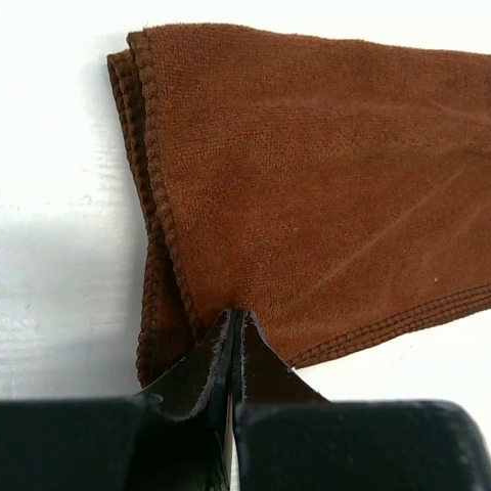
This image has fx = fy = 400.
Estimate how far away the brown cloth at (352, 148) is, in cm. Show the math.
Physical size ≈ 13.9 cm
Edge pixels: (342, 40), (372, 345)
Size in the image = sqrt((372 - 342)^2 + (345 - 40)^2) = 306 px
Depth = focal length * physical size / size in the image = 400 * 13.9 / 306 = 18.2 cm
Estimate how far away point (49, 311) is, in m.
0.137
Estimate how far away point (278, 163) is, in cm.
15.8
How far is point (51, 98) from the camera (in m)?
0.133
